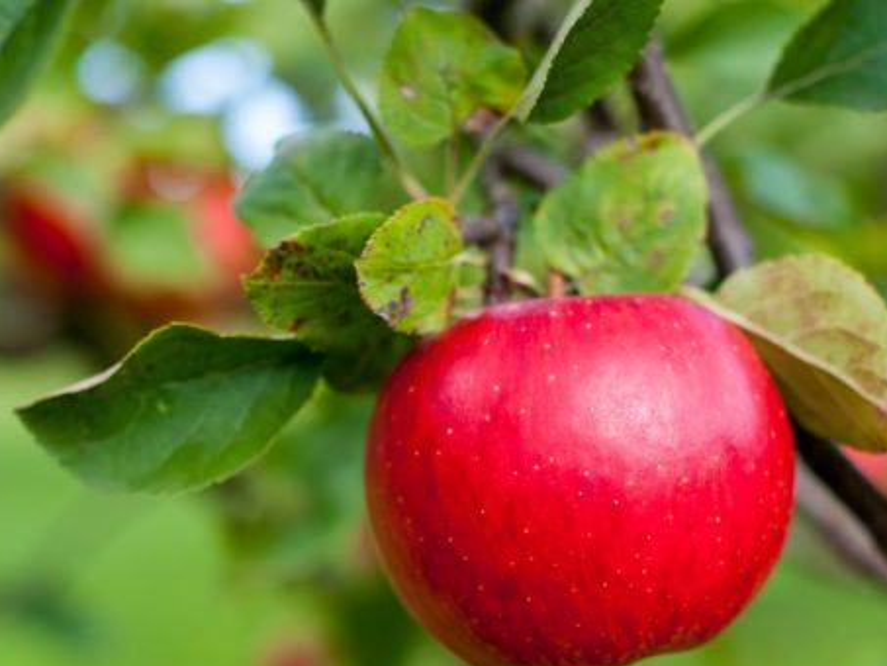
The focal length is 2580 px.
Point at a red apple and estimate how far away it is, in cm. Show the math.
Pixel: (578, 480)
Edges: (374, 527), (790, 437)
Apparent size = √((790 - 374)² + (527 - 437)²) = 426 px
Actual size ≈ 7.7 cm
Distance from the camera = focal length · actual size / apparent size = 2580 · 7.7 / 426 = 46.6 cm
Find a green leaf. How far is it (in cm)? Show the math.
Pixel: (177, 408)
Edges: (44, 443), (318, 373)
Apparent size = √((318 - 44)² + (443 - 373)²) = 283 px
Actual size ≈ 5.4 cm
Distance from the camera = focal length · actual size / apparent size = 2580 · 5.4 / 283 = 49.2 cm
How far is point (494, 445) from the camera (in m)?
0.459
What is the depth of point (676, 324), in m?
0.471
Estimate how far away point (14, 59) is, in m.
0.501
